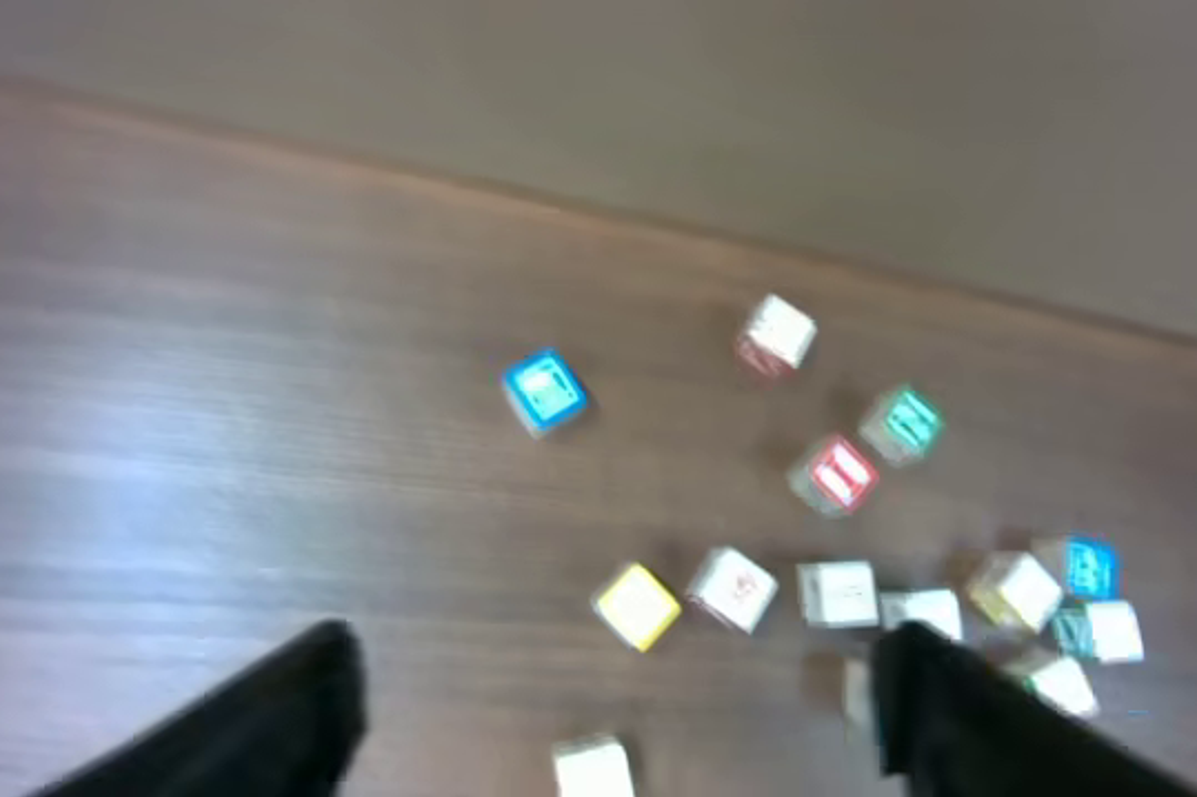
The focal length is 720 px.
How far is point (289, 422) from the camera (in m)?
0.38
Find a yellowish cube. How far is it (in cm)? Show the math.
Pixel: (638, 609)
Endpoints: (614, 629), (661, 582)
Size in the image = sqrt((661 - 614)**2 + (629 - 582)**2) = 66 px
True size ~ 3.2 cm
Depth = focal length * true size / size in the image = 720 * 3.2 / 66 = 34.9 cm
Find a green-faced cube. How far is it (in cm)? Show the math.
Pixel: (900, 429)
Endpoints: (876, 407), (931, 448)
Size in the image = sqrt((931 - 876)**2 + (448 - 407)**2) = 69 px
True size ~ 3.9 cm
Depth = focal length * true size / size in the image = 720 * 3.9 / 69 = 40.7 cm
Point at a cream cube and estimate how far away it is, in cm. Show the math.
Pixel: (1013, 589)
Endpoints: (989, 618), (1041, 567)
Size in the image = sqrt((1041 - 989)**2 + (618 - 567)**2) = 73 px
True size ~ 4.1 cm
Depth = focal length * true size / size in the image = 720 * 4.1 / 73 = 40.4 cm
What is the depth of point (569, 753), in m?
0.34
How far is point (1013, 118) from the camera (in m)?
0.33
